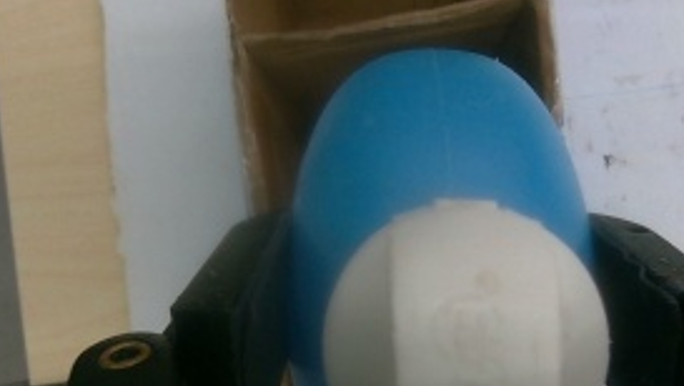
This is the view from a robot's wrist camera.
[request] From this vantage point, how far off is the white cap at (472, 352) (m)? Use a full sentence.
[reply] The white cap at (472, 352) lies at roughly 0.055 m from the camera.
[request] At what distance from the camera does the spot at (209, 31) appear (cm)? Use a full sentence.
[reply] From the viewpoint of this photo, the spot at (209, 31) is 36.1 cm away.
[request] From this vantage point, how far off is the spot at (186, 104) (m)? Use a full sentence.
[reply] From where the picture was taken, the spot at (186, 104) is about 0.360 m away.
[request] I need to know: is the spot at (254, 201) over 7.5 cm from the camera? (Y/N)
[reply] Y
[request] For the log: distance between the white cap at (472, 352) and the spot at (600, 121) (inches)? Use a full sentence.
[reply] From the white cap at (472, 352) to the spot at (600, 121) it is 12.1 in.
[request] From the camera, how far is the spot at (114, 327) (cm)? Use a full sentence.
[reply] Looking through the camera, the spot at (114, 327) is about 36.7 cm away.
